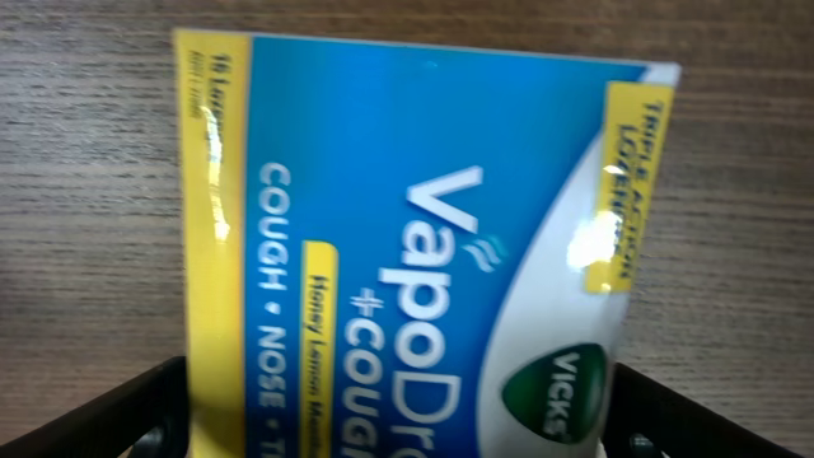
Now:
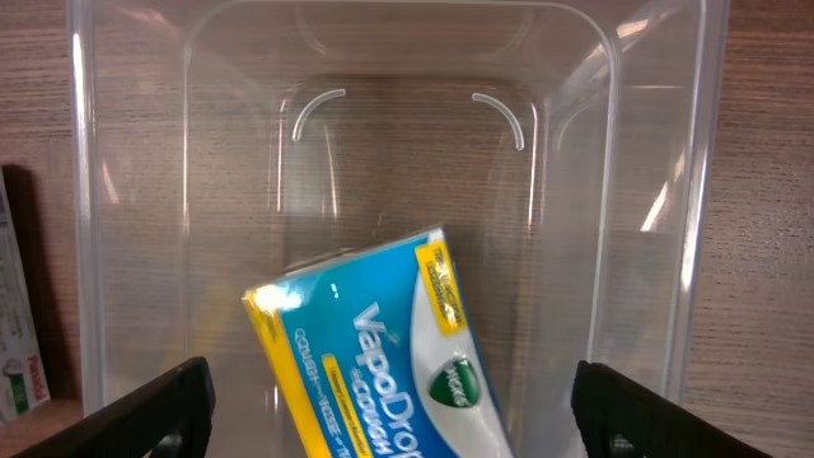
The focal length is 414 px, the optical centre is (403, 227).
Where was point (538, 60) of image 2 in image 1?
out of view
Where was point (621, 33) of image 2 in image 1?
out of view
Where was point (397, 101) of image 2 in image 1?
out of view
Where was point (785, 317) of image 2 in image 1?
out of view
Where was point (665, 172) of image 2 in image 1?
out of view
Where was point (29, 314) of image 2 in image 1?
out of view
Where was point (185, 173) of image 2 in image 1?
out of view
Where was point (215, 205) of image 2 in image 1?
out of view
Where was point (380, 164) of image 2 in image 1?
out of view
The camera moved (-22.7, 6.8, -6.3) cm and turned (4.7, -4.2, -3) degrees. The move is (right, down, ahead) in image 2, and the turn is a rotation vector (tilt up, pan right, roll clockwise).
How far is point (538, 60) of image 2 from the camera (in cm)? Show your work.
In image 1: out of view, so can't triangulate
Depth by eye ≈ 17.8 cm
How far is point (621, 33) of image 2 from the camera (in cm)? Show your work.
In image 1: out of view, so can't triangulate
Depth by eye ≈ 17.4 cm
